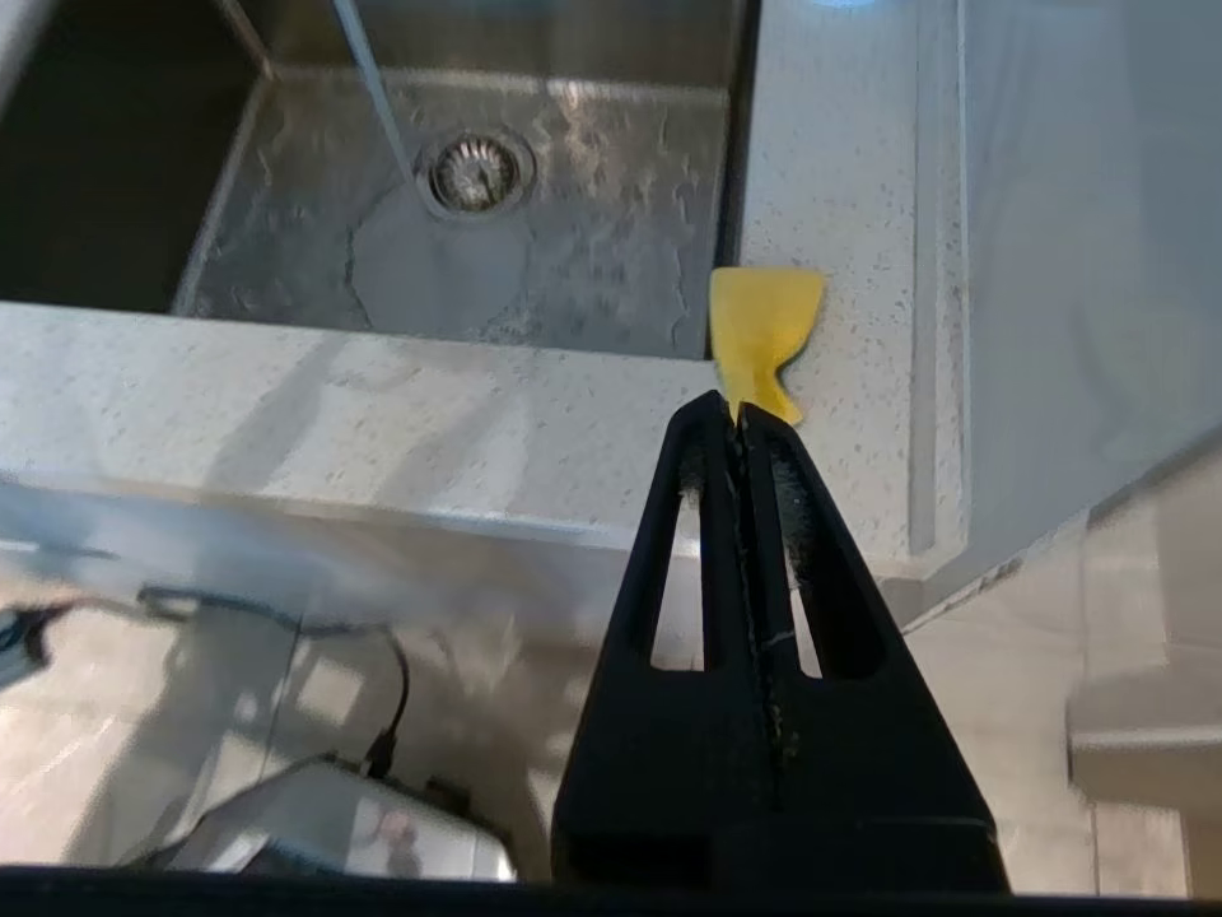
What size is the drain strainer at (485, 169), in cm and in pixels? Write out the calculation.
Physical size ≈ 10.3 cm
Edges: (429, 198), (527, 149)
Apparent size = sqrt((527 - 429)^2 + (198 - 149)^2) = 110 px
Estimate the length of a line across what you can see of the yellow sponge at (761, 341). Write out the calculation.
Physical size ≈ 5.0 cm
Edges: (712, 335), (802, 346)
Apparent size = sqrt((802 - 712)^2 + (346 - 335)^2) = 91 px
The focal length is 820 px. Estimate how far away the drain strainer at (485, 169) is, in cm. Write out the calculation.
Depth = focal length * physical size / apparent size = 820 * 10.3 / 110 = 76.8 cm
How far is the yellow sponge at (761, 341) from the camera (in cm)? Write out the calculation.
Depth = focal length * physical size / apparent size = 820 * 5.0 / 91 = 45.1 cm
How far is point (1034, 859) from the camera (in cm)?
109.8
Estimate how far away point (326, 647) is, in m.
1.227
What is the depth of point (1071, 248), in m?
0.344
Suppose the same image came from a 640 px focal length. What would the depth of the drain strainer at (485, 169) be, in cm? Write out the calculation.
Depth = focal length * physical size / apparent size = 640 * 10.3 / 110 = 59.9 cm
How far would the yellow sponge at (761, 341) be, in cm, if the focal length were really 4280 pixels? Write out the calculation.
Depth = focal length * physical size / apparent size = 4280 * 5.0 / 91 = 235.2 cm
